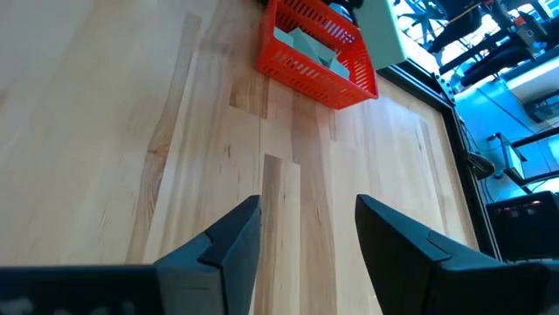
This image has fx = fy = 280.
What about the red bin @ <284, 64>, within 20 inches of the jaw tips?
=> Yes.
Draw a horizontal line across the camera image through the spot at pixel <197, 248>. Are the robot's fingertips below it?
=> No.
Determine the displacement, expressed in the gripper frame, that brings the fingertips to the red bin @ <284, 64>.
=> 0.5 inches to the left, then 1.7 inches up, then 8.9 inches forward.
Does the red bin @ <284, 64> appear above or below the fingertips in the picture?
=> Above.
